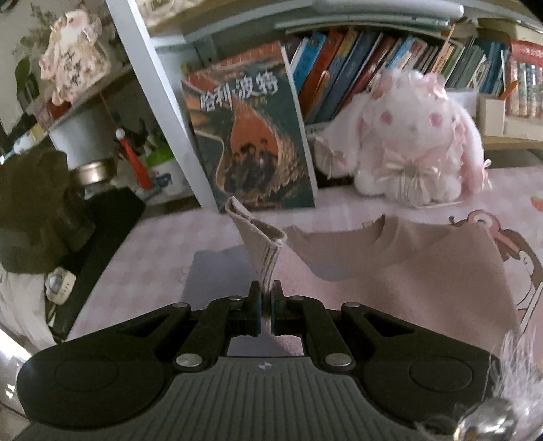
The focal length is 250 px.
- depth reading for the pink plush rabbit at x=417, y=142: 25.3 centimetres
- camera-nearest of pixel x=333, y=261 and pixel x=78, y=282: pixel x=333, y=261
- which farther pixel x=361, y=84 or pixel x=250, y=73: pixel x=361, y=84
